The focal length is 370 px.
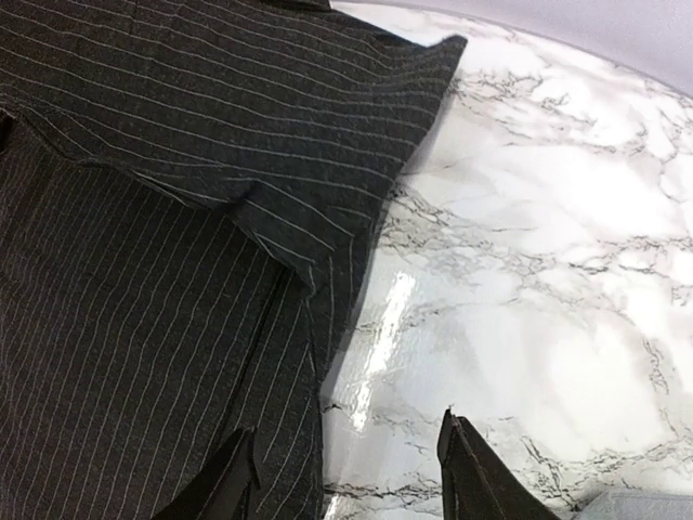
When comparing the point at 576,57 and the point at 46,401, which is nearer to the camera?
the point at 46,401

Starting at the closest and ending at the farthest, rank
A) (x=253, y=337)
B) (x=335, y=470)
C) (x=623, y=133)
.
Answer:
(x=335, y=470)
(x=253, y=337)
(x=623, y=133)

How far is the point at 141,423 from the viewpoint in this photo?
19.7 centimetres

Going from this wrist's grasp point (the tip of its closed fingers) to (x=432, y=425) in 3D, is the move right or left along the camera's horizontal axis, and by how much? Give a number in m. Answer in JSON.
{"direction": "right", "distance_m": 0.050}

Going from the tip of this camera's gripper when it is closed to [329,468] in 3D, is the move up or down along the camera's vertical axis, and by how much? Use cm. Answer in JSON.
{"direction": "down", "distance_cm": 6.3}

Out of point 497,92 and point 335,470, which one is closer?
point 335,470

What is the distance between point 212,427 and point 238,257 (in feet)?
0.342

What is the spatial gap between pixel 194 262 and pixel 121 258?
2.52 inches

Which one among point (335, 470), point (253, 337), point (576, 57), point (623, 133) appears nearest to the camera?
point (335, 470)

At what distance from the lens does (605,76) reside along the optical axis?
251 millimetres

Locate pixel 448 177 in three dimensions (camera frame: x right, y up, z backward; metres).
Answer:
(0.072, 0.052, -0.232)

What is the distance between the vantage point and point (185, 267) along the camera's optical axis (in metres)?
0.229

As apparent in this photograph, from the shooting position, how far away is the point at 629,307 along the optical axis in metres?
0.187

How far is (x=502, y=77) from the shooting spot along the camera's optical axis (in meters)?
0.258

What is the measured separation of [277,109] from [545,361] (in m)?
0.243

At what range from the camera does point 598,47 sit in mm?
265

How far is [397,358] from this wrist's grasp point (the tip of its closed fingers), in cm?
10.9

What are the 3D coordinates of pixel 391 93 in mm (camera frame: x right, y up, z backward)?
(38, 116, -246)

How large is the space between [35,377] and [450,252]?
32.1 cm

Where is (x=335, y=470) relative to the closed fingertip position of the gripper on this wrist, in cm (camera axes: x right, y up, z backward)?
(-0.3, -6.4, -8.6)

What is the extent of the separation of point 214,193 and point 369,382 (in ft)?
0.503

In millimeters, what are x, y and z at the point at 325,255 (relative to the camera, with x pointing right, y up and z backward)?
(-7, 1, -215)

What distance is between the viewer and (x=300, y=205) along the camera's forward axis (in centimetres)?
22.3

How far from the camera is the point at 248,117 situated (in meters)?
0.254

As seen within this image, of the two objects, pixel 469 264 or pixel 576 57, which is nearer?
pixel 469 264

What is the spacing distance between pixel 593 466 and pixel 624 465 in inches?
0.94

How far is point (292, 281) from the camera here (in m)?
0.217
